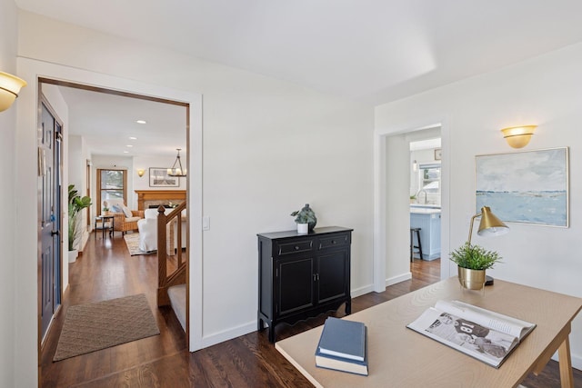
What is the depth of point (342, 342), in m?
1.115
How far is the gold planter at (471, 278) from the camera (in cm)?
167.1
